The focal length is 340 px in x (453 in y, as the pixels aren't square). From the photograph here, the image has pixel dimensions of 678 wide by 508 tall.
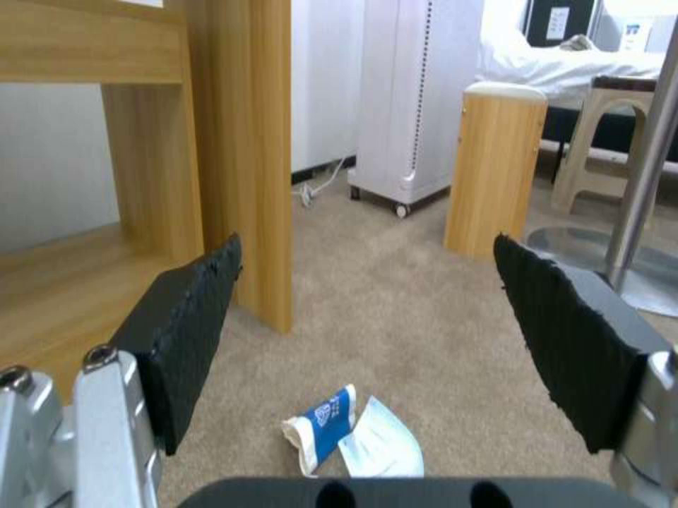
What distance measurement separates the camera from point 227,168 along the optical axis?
29.83 inches

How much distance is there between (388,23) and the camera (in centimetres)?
124.6

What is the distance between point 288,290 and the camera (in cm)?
75.2

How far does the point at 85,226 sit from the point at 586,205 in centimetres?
210.6

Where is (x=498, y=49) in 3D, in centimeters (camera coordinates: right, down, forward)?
(96.2, -93.1, 206.5)

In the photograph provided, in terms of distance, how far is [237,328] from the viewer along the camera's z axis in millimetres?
782

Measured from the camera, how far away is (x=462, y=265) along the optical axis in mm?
1083

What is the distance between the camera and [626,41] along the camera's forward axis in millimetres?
4131

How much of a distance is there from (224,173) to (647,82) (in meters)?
1.78

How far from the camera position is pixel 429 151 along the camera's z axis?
1388 mm

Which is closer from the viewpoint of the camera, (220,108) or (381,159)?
(220,108)

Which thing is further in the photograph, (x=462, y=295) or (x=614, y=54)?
(x=614, y=54)

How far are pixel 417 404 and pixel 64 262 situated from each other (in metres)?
0.80

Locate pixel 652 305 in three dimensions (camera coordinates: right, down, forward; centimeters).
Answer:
(85.7, 11.1, 92.8)

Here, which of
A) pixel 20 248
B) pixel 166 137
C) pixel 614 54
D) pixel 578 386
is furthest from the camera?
pixel 614 54

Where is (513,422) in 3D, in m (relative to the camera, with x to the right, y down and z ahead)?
(0.307, 0.229, 0.604)

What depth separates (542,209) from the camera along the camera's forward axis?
1597 millimetres

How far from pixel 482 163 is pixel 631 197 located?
459mm

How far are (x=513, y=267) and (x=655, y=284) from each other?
50.42 inches

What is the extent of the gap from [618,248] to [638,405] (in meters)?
1.30

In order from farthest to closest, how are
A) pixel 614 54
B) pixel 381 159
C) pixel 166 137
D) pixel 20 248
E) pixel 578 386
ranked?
1. pixel 614 54
2. pixel 381 159
3. pixel 20 248
4. pixel 166 137
5. pixel 578 386

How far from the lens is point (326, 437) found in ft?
1.74

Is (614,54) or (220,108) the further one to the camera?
(614,54)
